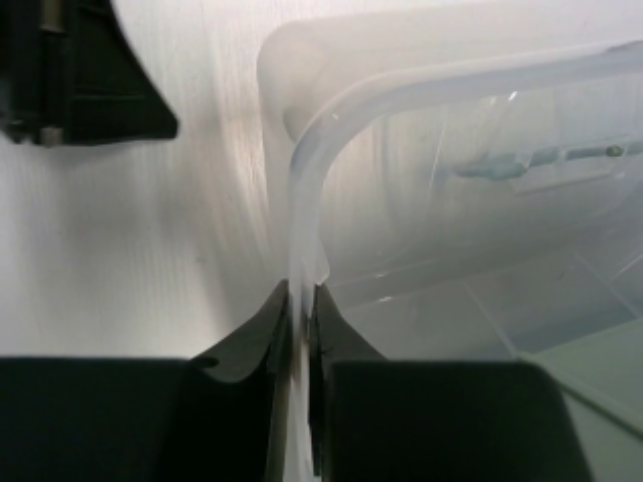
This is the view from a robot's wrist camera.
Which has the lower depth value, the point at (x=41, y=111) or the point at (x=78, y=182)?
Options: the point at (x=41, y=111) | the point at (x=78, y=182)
the point at (x=41, y=111)
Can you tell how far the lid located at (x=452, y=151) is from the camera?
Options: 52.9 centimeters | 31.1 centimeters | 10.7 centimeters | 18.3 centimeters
31.1 centimeters
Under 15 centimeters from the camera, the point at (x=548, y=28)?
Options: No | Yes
No
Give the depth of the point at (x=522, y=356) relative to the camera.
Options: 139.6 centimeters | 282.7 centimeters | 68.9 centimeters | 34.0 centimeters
34.0 centimeters
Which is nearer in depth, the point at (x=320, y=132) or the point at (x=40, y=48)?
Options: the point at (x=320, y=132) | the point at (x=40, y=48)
the point at (x=40, y=48)
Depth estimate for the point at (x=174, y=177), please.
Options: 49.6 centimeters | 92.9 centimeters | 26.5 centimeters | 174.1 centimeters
26.5 centimeters
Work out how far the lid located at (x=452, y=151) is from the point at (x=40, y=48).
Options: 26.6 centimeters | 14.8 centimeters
26.6 centimeters
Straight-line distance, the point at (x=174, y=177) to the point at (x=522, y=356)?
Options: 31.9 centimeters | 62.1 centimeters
31.9 centimeters
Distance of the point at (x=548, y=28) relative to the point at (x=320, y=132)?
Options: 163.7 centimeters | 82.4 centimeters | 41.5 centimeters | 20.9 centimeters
20.9 centimeters
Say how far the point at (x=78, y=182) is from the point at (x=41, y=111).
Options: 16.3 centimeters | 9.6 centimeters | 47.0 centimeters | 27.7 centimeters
9.6 centimeters
